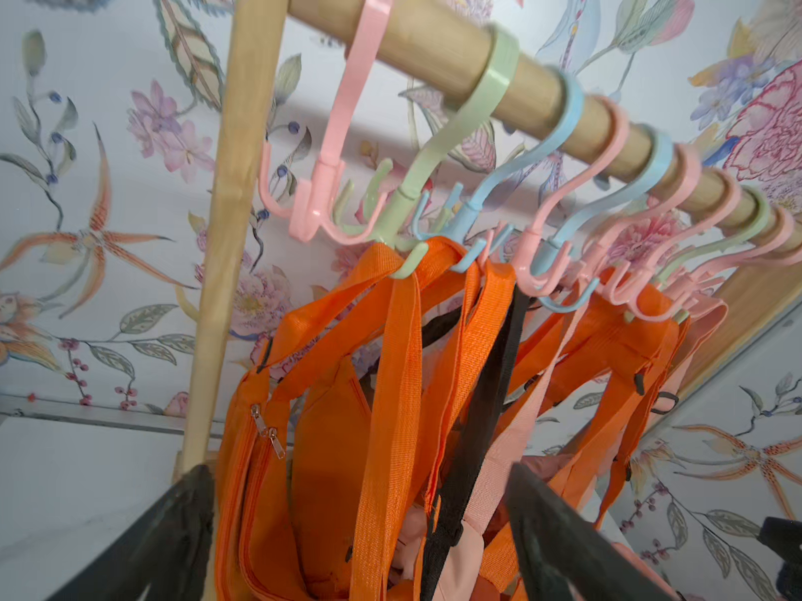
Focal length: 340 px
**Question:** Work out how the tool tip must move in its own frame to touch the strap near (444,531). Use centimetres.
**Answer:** right by 6.7 centimetres, down by 19.3 centimetres, forward by 9.8 centimetres

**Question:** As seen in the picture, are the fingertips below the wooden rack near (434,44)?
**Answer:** yes

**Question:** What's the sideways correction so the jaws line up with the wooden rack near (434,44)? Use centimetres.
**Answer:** right by 3.1 centimetres

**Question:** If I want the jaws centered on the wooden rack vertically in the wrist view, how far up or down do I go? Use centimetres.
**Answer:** up by 11.1 centimetres

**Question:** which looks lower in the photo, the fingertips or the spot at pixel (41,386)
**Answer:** the fingertips

